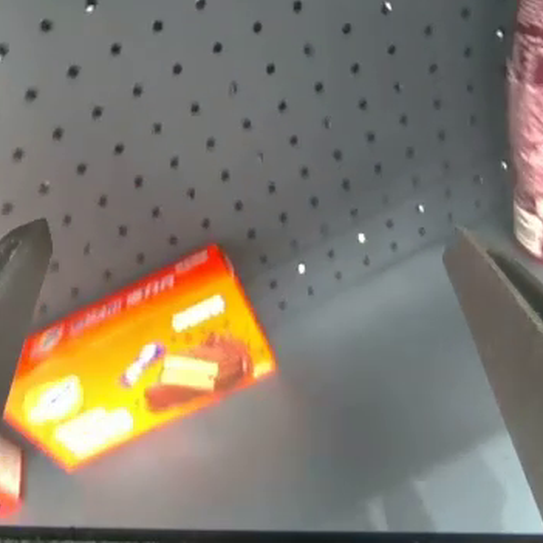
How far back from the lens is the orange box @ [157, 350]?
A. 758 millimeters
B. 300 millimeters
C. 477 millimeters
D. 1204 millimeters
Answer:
B
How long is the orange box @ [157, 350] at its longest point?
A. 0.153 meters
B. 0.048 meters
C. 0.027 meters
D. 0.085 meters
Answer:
A
